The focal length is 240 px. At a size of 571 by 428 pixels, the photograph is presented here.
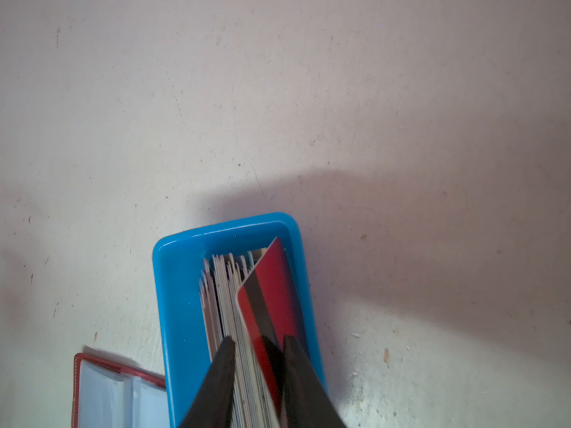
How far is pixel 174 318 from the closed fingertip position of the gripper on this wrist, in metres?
0.07

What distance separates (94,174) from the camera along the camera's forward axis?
21.5 centimetres

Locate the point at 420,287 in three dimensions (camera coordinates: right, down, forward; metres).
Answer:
(0.070, 0.037, 0.138)

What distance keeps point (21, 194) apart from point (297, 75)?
13.61 inches

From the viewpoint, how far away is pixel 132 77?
206 millimetres

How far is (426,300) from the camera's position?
0.14 m

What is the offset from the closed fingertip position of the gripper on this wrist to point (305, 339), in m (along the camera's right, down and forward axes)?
(0.022, 0.003, 0.017)

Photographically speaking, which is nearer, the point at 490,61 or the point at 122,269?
the point at 490,61

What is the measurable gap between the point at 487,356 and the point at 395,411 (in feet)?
0.17

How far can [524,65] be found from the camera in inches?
5.18

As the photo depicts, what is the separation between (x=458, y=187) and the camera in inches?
5.35

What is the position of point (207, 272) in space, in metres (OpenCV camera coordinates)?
(-0.045, 0.031, 0.132)

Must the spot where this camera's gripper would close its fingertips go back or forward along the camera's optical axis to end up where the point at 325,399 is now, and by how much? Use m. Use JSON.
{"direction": "back", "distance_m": 0.028}

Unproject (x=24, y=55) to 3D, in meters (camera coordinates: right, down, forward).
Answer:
(-0.336, -0.192, 0.265)

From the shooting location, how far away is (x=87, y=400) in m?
0.19

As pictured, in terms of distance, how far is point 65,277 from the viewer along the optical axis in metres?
0.22

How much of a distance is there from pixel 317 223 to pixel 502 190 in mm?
90

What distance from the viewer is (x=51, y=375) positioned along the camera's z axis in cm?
22.1

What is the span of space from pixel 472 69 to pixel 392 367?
15.3cm

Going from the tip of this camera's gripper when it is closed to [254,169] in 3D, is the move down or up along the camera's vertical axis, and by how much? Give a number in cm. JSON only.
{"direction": "up", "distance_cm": 8.0}

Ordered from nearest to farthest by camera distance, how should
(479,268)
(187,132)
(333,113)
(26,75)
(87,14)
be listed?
(479,268)
(333,113)
(187,132)
(87,14)
(26,75)

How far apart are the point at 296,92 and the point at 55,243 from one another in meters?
0.28

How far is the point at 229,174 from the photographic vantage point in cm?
17.3

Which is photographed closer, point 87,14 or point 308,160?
point 308,160

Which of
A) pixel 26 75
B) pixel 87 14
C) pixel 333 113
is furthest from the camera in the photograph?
pixel 26 75

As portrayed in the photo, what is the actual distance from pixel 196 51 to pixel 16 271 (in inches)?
12.65

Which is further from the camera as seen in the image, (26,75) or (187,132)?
(26,75)
